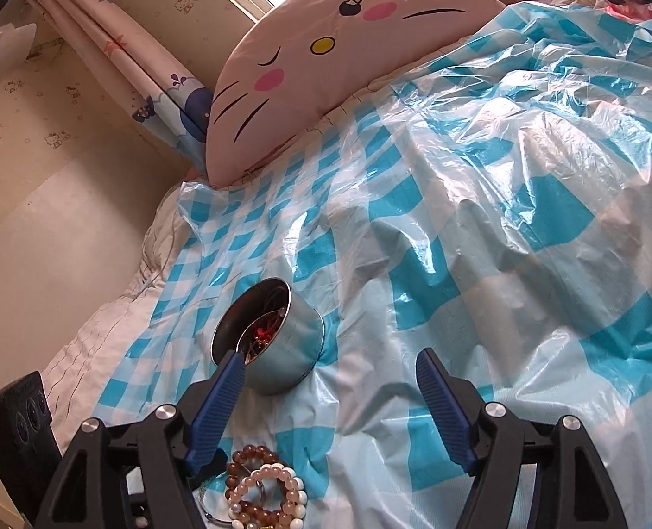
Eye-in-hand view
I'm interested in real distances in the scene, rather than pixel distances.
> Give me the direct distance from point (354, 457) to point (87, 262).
101.7 centimetres
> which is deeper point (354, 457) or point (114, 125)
point (114, 125)
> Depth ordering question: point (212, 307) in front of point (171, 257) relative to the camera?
yes
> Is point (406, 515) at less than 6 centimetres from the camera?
no
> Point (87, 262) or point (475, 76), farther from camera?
point (87, 262)
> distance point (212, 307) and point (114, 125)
126.3 centimetres
